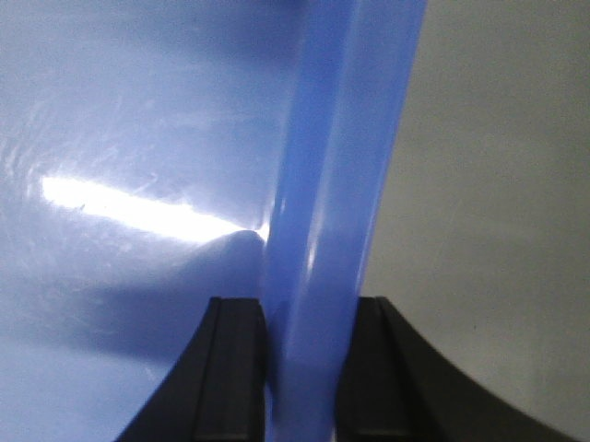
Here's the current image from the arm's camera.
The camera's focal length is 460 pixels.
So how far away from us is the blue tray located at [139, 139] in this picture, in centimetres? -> Roughly 13.1 cm from the viewpoint.
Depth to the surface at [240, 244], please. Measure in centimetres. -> Its depth is about 14.0 cm.
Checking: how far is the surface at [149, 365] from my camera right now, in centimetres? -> About 14.2 cm.
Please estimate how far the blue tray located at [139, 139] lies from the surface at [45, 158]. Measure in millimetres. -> Approximately 26 mm.
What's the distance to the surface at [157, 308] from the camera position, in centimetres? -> 14.1 cm.
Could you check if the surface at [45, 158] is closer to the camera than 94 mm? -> No
